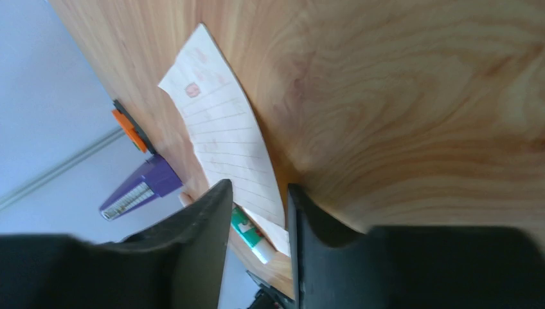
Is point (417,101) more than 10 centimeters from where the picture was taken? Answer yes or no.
No
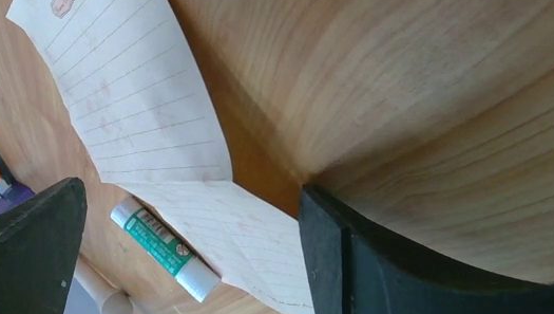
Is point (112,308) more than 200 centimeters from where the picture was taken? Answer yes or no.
No
